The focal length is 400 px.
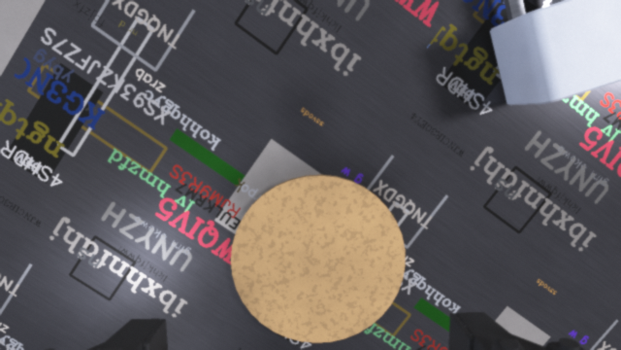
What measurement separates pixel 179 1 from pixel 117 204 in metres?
0.11

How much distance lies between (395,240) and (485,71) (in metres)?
0.10

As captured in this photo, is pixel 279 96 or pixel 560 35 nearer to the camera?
pixel 560 35

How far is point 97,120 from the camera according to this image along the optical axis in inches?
7.99

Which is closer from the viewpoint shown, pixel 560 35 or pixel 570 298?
pixel 560 35

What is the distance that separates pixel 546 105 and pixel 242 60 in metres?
0.16

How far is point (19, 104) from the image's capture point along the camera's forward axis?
201 millimetres

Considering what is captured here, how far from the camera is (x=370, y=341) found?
22.4cm

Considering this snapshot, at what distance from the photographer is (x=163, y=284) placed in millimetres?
217

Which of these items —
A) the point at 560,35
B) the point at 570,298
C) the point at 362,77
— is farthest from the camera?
the point at 570,298

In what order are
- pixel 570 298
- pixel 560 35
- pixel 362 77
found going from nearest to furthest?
pixel 560 35, pixel 362 77, pixel 570 298

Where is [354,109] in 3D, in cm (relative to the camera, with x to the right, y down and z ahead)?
(2.2, -3.3, 20.4)

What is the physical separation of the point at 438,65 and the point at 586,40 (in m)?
0.06

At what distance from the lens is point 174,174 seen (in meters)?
0.21

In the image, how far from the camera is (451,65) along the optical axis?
201 millimetres

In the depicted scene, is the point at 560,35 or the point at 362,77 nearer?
the point at 560,35

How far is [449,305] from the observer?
0.22m

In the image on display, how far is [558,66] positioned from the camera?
0.540ft

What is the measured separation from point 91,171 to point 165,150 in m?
0.04

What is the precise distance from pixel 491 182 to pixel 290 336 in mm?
135

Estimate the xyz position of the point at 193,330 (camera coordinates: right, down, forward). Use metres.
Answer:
(-0.065, 0.086, 0.221)

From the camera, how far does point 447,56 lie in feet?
0.66

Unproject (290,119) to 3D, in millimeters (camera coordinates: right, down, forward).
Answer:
(-11, -28, 204)
